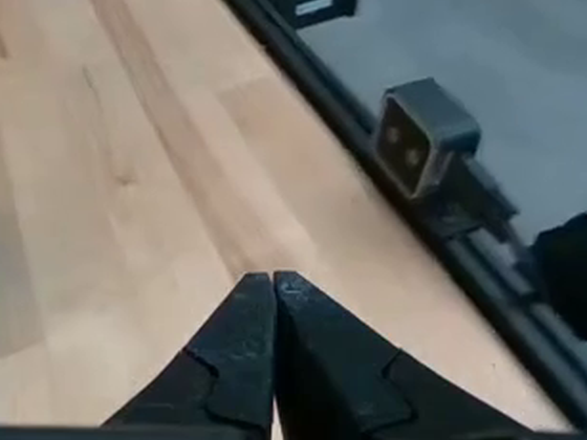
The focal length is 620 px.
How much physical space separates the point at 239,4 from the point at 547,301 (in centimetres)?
31.3

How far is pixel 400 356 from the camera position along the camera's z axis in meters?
0.076

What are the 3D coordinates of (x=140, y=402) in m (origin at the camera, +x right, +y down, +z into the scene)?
(-0.016, 0.018, 0.062)

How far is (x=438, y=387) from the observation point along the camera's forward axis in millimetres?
69

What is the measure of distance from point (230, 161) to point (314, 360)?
0.990ft

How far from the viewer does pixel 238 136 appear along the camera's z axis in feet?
1.261

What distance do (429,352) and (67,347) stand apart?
16.7 cm

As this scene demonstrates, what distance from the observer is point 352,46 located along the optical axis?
1908 millimetres

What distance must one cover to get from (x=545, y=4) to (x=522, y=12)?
8.5 centimetres

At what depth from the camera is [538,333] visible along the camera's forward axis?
29.8 centimetres

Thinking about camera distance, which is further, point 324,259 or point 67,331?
point 324,259

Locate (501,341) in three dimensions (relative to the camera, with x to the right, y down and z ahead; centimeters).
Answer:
(9.3, 5.5, 30.2)

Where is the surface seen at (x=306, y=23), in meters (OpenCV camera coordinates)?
(0.014, -0.246, 0.777)

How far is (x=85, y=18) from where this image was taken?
0.475 m

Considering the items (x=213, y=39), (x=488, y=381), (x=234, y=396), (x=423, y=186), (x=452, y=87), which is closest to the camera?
(x=234, y=396)

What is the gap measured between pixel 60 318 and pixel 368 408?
265 mm

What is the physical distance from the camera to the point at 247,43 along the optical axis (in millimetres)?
451

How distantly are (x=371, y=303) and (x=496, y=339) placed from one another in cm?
5.6

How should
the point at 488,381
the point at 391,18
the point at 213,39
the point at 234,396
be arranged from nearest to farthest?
the point at 234,396
the point at 488,381
the point at 213,39
the point at 391,18

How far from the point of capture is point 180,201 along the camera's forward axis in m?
0.348

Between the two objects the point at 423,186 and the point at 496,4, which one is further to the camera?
the point at 496,4

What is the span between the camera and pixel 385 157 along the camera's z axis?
0.341 meters
